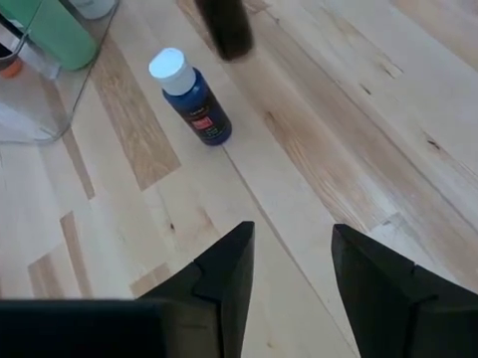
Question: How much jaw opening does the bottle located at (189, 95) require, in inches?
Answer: About 1.2in

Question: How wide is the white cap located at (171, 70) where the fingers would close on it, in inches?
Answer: About 1.2in

